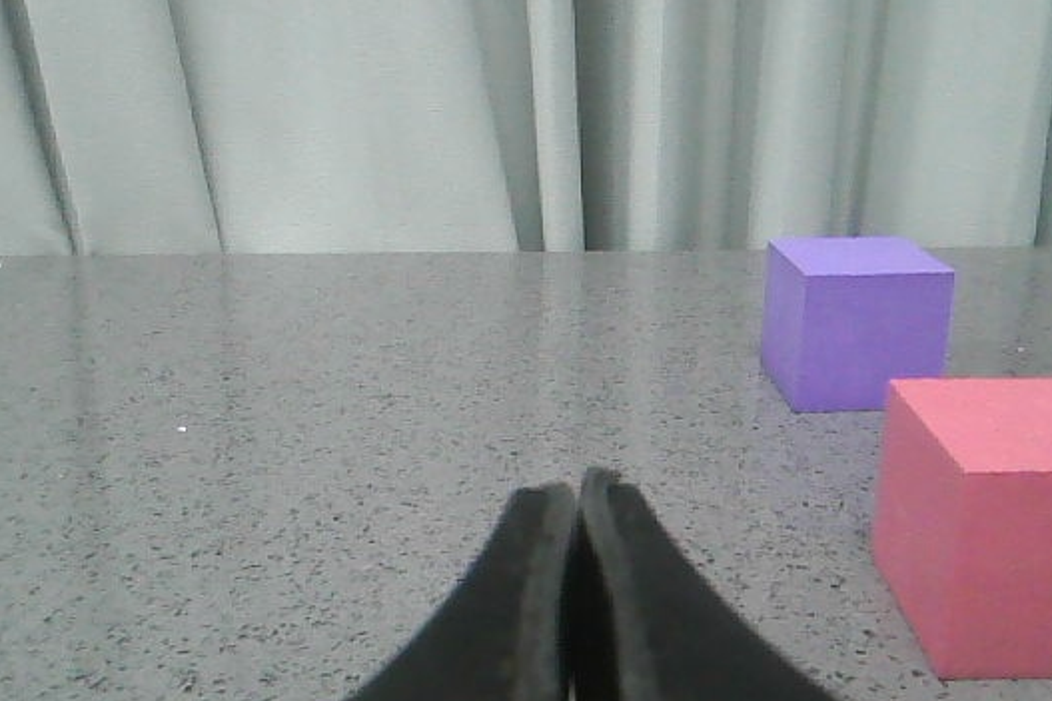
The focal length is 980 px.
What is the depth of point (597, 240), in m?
0.694
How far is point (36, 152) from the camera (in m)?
0.630
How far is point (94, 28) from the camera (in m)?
0.595
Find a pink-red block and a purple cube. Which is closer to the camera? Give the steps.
Pink-red block: at (1039, 526), depth ≈ 23.7 cm
Purple cube: at (857, 316), depth ≈ 39.4 cm
Comparison: 23.7 < 39.4
Closer: pink-red block
